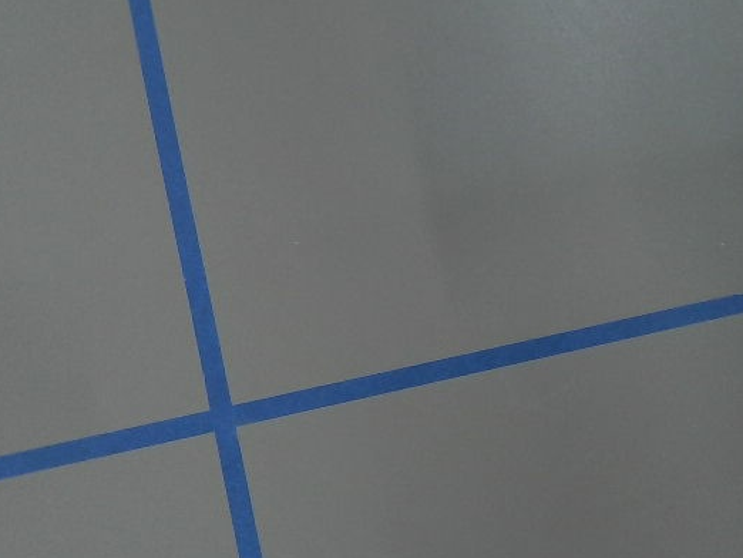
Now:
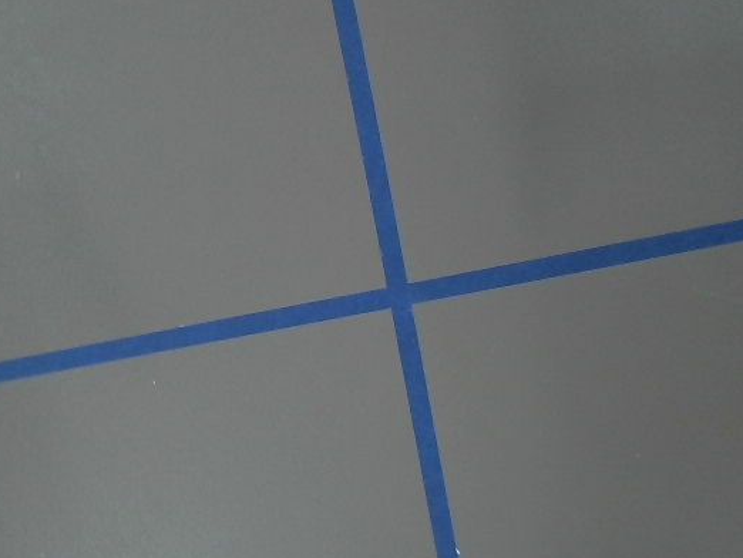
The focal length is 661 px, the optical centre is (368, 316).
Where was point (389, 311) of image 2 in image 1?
[212, 434]
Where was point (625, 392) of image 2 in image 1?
[455, 508]
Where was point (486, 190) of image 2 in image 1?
[309, 310]
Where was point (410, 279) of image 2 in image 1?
[235, 401]
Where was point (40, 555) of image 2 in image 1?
out of view
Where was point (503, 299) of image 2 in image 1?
[329, 418]
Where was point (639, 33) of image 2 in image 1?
[446, 166]
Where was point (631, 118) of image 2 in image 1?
[443, 243]
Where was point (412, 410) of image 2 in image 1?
[238, 540]
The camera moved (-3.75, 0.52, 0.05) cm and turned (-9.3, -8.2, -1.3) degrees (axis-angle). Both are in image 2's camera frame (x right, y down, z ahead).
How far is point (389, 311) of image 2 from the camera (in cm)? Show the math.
Same point in image 1: (212, 434)
Lens distortion: small
Corrected for the turn = (212, 434) rotated by (9.3, 8.2, 1.3) degrees = (310, 322)
Parallax in x = 310 - 389 = -79 px
Pixels from centre = 310 - 368 = -58 px
Depth = (focal length * move right - pixels from centre * move ahead) / parallax = (661 * (-3.75) - (-58) * 0.05) / (-79) = (-2478.75 - (-2.9)) / (-79) = -2475.85 / (-79) = 31.3 cm
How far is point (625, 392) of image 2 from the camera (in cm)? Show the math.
Same point in image 1: (455, 508)
Lens distortion: small
Corrected for the turn = (455, 508) rotated by (9.3, 8.2, 1.3) degrees = (546, 403)
Parallax in x = 546 - 625 = -79 px
Pixels from centre = 546 - 368 = 178 px
Depth = (focal length * move right - pixels from centre * move ahead) / parallax = (661 * (-3.75) - 178 * 0.05) / (-79) = (-2478.75 - 8.9) / (-79) = -2487.65 / (-79) = 31.5 cm
